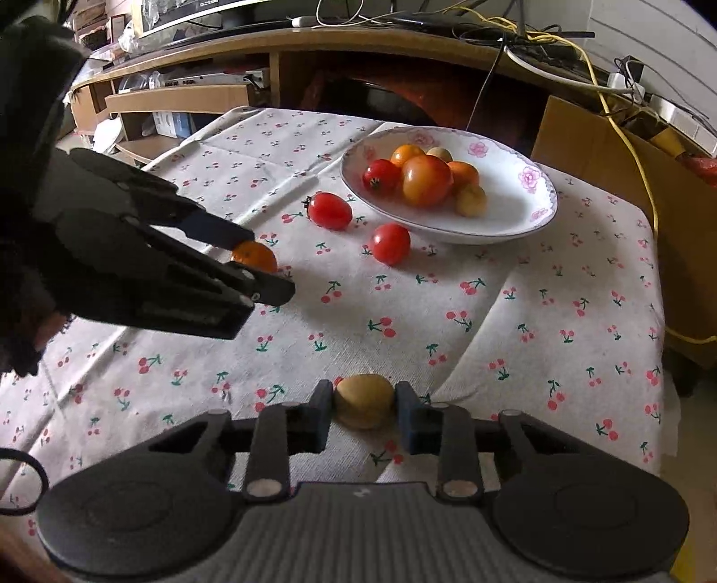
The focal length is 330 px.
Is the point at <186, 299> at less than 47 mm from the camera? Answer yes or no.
No.
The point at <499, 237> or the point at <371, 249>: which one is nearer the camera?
The point at <499, 237>.
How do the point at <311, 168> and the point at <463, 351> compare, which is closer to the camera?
The point at <463, 351>.
